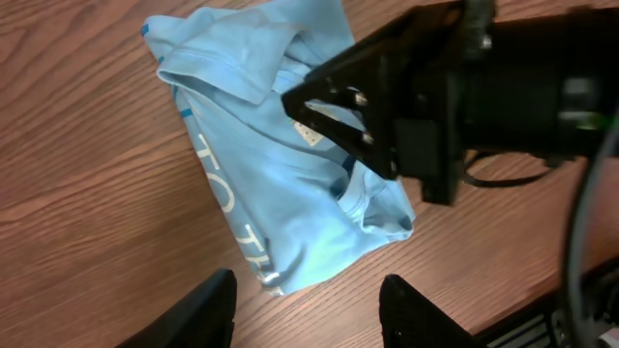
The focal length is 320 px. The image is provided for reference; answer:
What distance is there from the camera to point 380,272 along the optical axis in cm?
35.0

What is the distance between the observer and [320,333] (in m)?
0.349

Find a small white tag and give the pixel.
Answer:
(311, 135)

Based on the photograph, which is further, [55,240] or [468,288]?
[468,288]

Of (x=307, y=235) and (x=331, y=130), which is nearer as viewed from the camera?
(x=331, y=130)

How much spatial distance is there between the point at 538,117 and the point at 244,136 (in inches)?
7.76

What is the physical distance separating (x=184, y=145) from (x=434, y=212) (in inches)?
10.65

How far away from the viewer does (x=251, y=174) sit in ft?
0.869

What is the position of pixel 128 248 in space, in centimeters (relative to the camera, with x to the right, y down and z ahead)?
(-17.2, 7.0, 29.4)

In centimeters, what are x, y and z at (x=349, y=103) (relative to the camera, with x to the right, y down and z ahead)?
(2.0, -3.7, 16.3)

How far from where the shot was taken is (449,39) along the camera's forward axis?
0.121 meters

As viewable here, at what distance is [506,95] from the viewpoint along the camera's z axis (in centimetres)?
12.1

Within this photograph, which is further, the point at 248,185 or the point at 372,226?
the point at 372,226

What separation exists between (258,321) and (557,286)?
1.256ft

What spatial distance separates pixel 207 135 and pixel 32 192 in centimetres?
16.8

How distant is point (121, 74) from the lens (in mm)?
267

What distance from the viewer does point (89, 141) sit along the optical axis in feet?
0.891

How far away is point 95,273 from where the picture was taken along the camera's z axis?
29.2 centimetres
